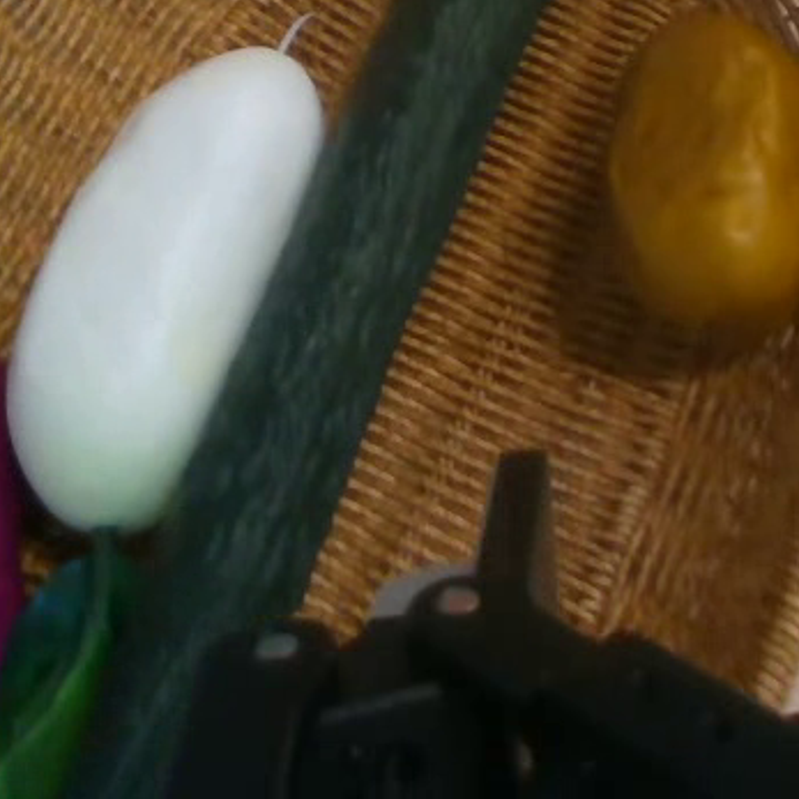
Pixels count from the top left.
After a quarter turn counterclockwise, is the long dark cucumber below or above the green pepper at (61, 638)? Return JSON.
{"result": "above"}
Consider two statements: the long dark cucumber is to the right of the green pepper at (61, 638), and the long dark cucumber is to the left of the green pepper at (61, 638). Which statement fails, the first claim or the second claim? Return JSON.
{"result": "the second claim"}
